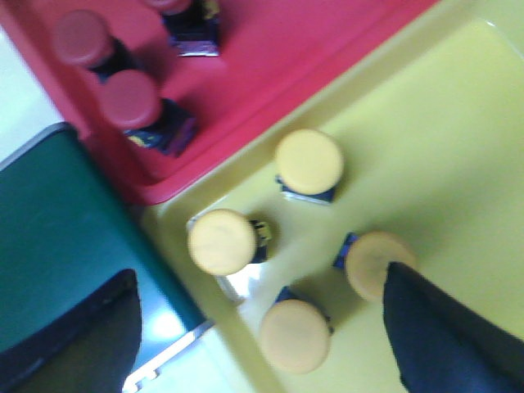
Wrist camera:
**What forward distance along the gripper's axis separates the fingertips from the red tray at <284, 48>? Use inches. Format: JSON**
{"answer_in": 9.3}

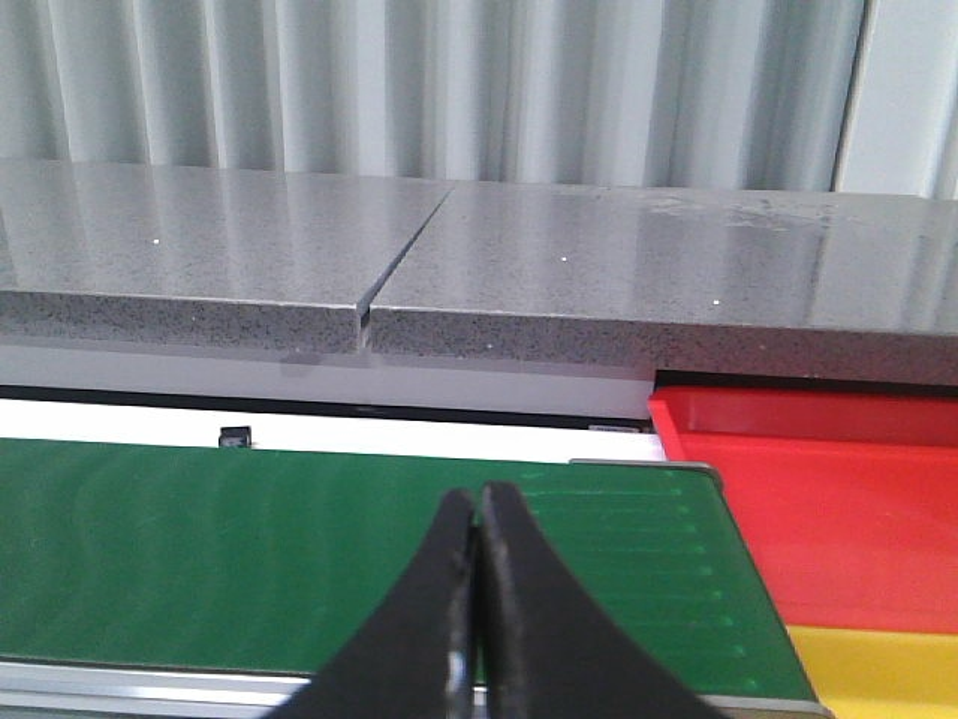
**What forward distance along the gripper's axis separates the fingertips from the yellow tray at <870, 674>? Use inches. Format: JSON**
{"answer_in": 6.4}

